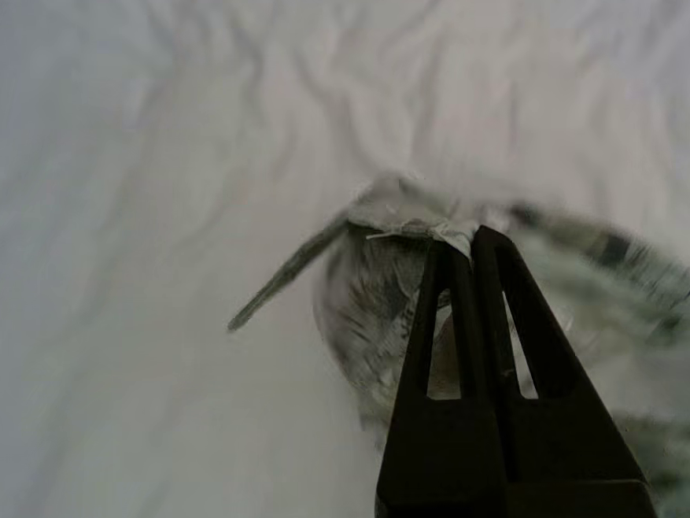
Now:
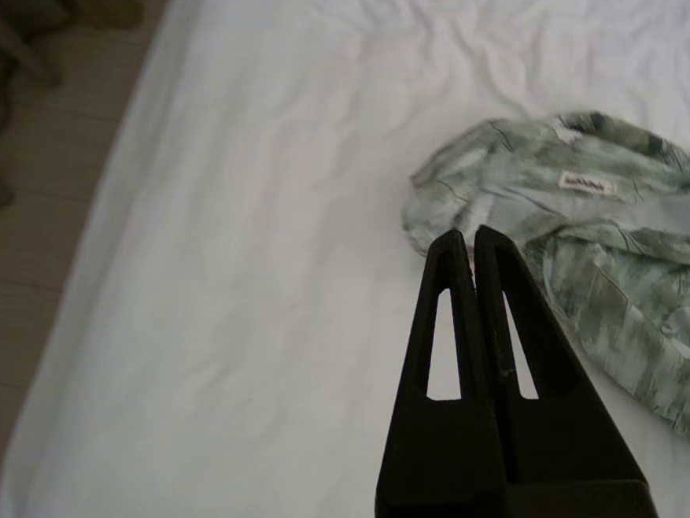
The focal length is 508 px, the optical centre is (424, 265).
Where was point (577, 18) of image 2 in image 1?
[493, 41]
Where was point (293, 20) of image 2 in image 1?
[30, 52]
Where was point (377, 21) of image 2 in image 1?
[174, 51]
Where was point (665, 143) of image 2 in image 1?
[632, 246]
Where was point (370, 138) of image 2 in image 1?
[145, 249]
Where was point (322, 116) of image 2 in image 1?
[64, 215]
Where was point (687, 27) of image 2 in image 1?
[657, 52]
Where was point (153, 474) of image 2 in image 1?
out of view
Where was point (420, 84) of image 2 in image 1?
[238, 153]
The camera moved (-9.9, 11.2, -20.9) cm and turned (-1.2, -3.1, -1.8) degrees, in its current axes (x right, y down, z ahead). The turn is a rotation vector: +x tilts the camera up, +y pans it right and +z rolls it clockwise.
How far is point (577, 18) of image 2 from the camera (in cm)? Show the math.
Same point in image 1: (493, 41)
Lens distortion: small
Corrected for the turn = (493, 41) rotated by (1.2, 3.1, 1.8) degrees = (529, 29)
Disparity in x = 529 - 577 = -48 px
Pixels from centre = 529 - 424 = 105 px
Depth = (focal length × move right - pixels from centre × move ahead) / disparity = (508 × (-9.9) - 105 × (-20.9)) / (-48) = (-5029.2 - (-2194.5)) / (-48) = -2834.7 / (-48) = 59.1 cm
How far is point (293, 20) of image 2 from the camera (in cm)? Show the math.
Same point in image 1: (30, 52)
Lens distortion: small
Corrected for the turn = (30, 52) rotated by (1.2, 3.1, 1.8) degrees = (76, 36)
Disparity in x = 76 - 293 = -217 px
Pixels from centre = 76 - 424 = -348 px
Depth = (focal length × move right - pixels from centre × move ahead) / disparity = (508 × (-9.9) - (-348) × (-20.9)) / (-217) = (-5029.2 - 7273.2) / (-217) = -12302.4 / (-217) = 56.7 cm
